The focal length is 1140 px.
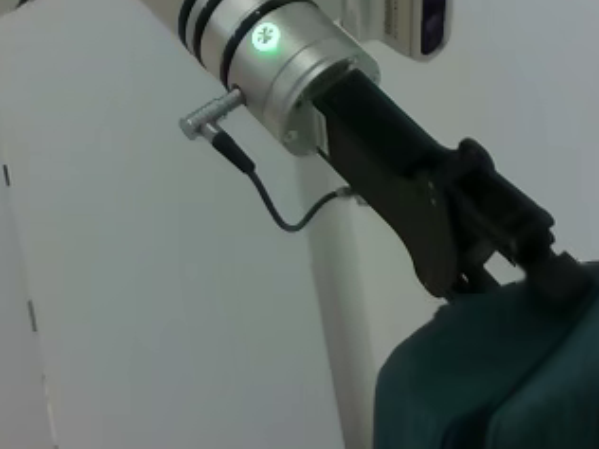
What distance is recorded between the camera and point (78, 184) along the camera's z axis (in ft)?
4.92

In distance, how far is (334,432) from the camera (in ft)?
5.01

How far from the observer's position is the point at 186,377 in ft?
4.96

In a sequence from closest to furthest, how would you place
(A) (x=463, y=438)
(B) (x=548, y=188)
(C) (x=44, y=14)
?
(A) (x=463, y=438), (B) (x=548, y=188), (C) (x=44, y=14)

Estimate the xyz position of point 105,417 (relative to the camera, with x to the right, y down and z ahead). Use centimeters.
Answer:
(-25.7, 25.6, 151.3)

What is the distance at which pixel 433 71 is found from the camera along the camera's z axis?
1.11 meters

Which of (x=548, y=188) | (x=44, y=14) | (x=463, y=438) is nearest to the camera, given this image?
(x=463, y=438)

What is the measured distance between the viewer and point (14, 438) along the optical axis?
150.7 centimetres

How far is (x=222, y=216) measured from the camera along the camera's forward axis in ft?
4.93

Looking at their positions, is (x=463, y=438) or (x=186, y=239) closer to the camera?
(x=463, y=438)

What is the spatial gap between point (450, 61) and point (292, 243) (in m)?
0.50

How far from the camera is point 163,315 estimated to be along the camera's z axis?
150.8 centimetres

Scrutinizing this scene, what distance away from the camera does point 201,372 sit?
1.51 metres

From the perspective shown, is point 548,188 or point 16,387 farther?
point 16,387

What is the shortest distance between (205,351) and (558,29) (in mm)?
757

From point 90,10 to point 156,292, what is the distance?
1.240ft

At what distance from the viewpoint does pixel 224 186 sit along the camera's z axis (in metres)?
1.50

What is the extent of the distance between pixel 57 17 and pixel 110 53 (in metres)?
0.08

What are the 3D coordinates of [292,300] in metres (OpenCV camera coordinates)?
(-0.009, 0.101, 1.514)

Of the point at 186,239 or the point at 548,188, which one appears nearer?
the point at 548,188

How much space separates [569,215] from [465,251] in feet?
1.56

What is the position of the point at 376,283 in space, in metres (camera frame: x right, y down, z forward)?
(0.096, 0.074, 1.434)
